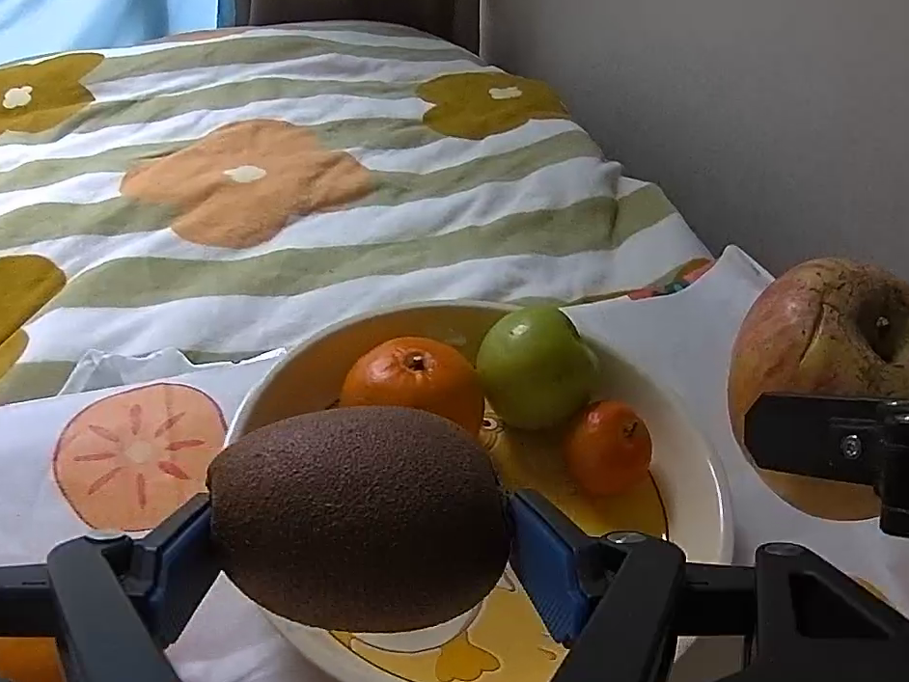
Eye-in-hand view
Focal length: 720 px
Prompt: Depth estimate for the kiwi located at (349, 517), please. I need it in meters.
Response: Its depth is about 0.122 meters.

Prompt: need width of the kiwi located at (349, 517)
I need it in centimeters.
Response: Just about 5.3 centimeters.

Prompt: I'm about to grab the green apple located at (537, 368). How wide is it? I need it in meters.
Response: I'd say 0.048 meters.

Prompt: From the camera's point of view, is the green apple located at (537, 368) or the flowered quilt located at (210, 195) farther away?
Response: It's the flowered quilt.

